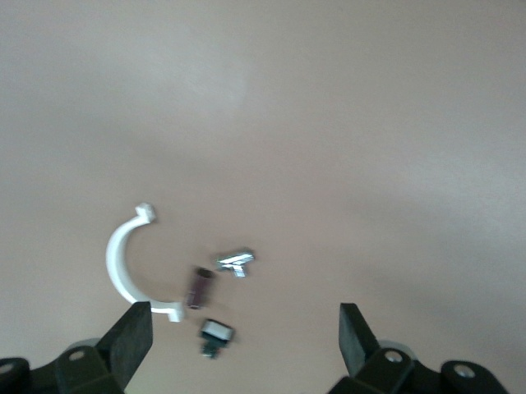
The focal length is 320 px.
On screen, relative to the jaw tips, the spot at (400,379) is lower.
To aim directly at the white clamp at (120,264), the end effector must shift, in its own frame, down.
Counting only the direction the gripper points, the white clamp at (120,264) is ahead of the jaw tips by 36.3 centimetres.
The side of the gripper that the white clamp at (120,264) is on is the left.
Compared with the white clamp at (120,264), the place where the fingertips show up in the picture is lower.
